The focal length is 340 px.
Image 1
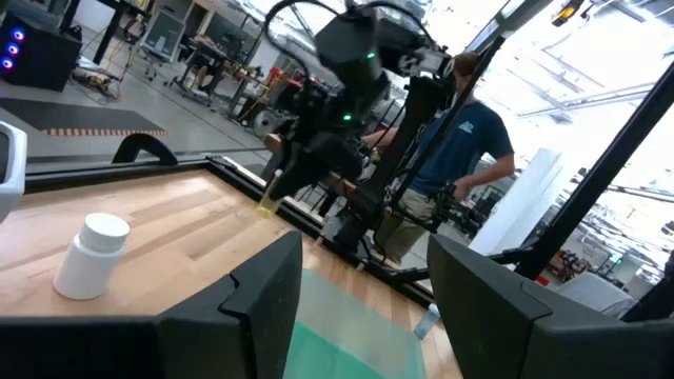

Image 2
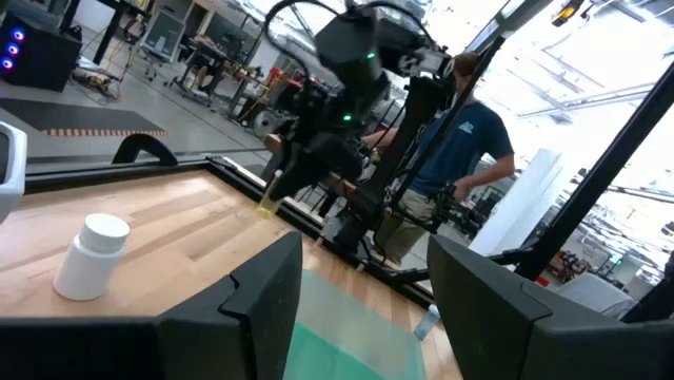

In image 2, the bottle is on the left.
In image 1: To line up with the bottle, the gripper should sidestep left.
